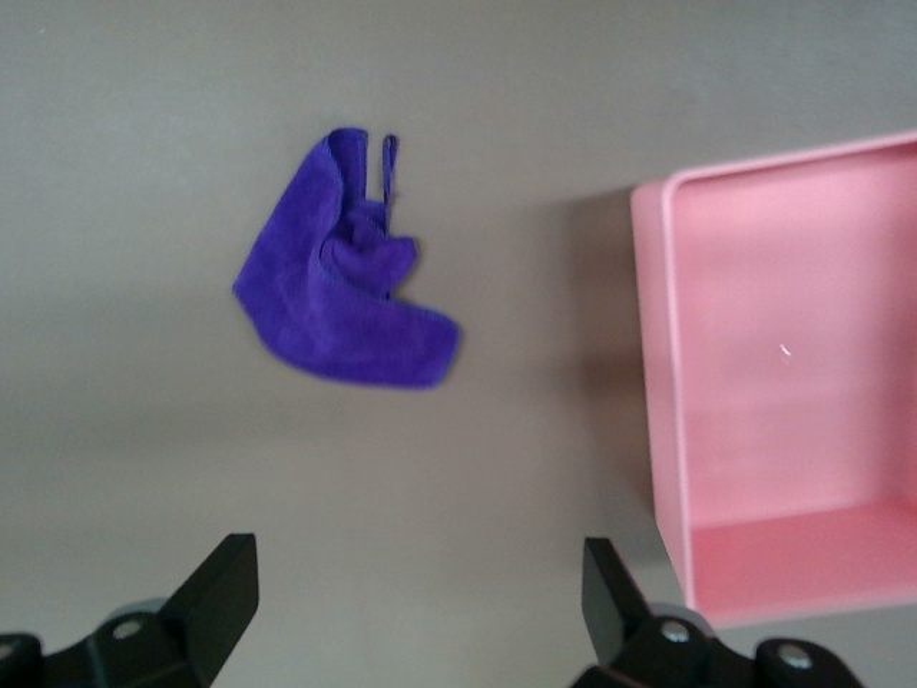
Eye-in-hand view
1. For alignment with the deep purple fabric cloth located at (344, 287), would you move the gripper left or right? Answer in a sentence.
Relative to the gripper, the deep purple fabric cloth located at (344, 287) is on the left.
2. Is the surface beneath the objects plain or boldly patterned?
It is plain, with no bold pattern.
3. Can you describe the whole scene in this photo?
A crumpled purple cloth lies on a plain grey surface, with an open pink bin to its right. Two black gripper fingers reach in from the bottom edge of the photo.
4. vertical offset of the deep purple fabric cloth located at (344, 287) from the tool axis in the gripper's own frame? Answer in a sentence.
In the gripper's frame, the deep purple fabric cloth located at (344, 287) sits relative to its pointing line, up or down, at 74 millimetres up.
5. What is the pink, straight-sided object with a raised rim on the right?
It is an open bin or tub.
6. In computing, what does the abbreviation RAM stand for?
RAM stands for random-access memory.
